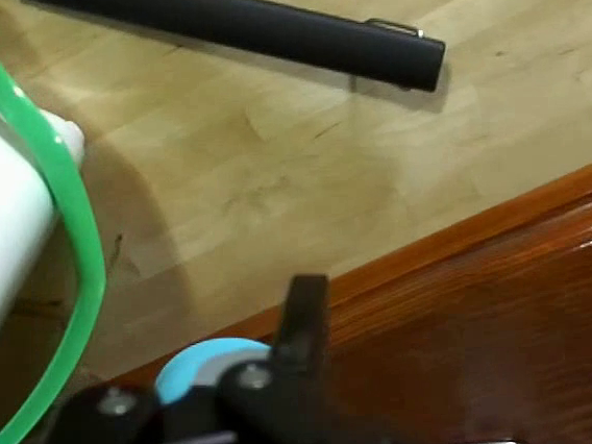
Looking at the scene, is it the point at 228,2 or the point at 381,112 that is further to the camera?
the point at 381,112

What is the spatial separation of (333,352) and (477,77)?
19.3cm

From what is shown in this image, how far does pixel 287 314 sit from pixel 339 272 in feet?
1.200

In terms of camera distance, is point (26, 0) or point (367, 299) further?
point (26, 0)

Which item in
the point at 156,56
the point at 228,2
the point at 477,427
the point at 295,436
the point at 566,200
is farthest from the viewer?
the point at 156,56

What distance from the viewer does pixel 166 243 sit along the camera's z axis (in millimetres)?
502

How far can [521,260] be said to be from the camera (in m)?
0.311

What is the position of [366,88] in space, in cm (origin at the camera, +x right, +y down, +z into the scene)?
(4.1, -7.8, 44.4)

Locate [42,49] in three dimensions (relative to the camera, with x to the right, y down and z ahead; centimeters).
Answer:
(-14.1, -9.7, 45.2)

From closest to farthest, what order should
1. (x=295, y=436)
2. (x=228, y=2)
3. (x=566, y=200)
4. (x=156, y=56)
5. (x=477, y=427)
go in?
(x=295, y=436), (x=566, y=200), (x=477, y=427), (x=228, y=2), (x=156, y=56)

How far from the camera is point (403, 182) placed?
1.544 ft

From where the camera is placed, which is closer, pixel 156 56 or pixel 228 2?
pixel 228 2

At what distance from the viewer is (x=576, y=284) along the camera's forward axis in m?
0.312

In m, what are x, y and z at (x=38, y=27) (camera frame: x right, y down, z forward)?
(-0.142, -0.108, 0.446)

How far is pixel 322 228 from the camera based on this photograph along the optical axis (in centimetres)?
48.9

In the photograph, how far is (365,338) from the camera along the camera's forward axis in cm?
33.4

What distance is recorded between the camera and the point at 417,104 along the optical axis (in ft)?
1.463

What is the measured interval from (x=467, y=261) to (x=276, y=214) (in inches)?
7.35

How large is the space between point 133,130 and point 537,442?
28.8cm

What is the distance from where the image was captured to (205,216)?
491 mm

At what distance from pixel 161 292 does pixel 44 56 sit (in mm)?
164

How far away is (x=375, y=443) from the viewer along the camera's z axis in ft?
0.304

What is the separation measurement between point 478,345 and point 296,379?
0.230 m
